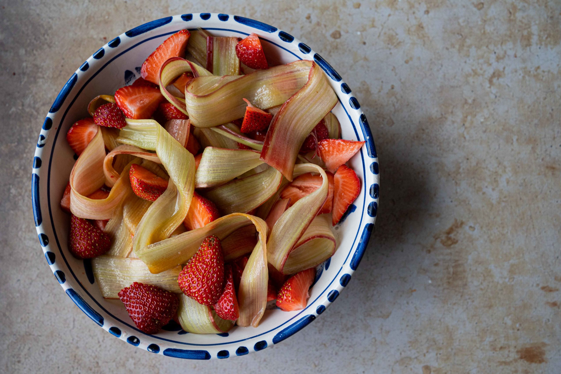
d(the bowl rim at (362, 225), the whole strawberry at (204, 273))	101 millimetres
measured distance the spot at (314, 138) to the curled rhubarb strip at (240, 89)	57 millimetres
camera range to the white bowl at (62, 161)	363 millimetres
